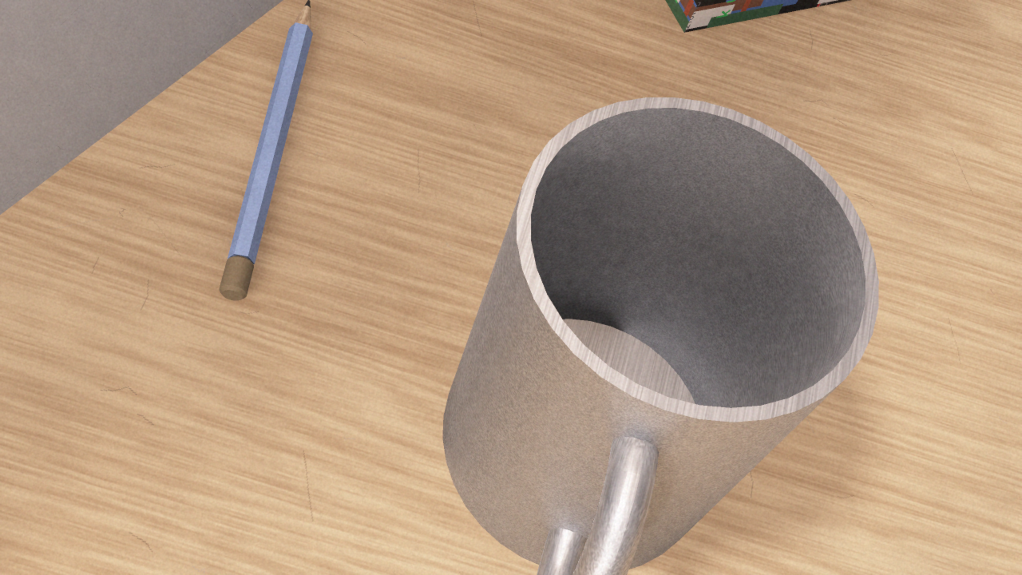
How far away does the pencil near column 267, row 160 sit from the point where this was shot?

Its depth is about 35.2 cm.

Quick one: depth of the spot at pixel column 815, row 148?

About 40.7 cm.

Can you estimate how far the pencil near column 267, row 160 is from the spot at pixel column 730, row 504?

I'd say 17.1 cm.

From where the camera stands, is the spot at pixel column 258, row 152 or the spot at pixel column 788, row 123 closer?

The spot at pixel column 258, row 152 is closer to the camera.

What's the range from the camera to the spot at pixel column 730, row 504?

Roughly 33.3 cm from the viewpoint.

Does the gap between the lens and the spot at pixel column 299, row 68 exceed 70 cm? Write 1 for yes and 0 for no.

0

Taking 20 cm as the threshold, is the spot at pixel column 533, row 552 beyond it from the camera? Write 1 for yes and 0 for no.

1

